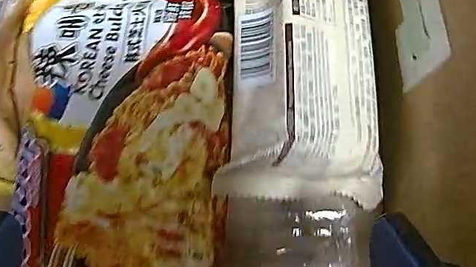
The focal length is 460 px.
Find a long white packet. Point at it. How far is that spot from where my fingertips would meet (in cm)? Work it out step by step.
Where the fingertips would meet: pixel (189, 210), depth: about 12.9 cm
Long white packet: pixel (306, 92), depth: about 16.0 cm
Ahead = object depth - fingertip depth = 16.0 - 12.9 = 3.1 cm
Right of the fingertips: about 4.2 cm
Down from the fingertips: about -3.4 cm
Distance = sqrt(ahead^2 + right^2 + down^2) = sqrt(3.1^2 + 4.2^2 + (-3.4)^2) = 6.2 cm
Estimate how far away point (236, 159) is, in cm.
16.4
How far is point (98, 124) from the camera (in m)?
0.171
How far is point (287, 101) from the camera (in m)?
0.160
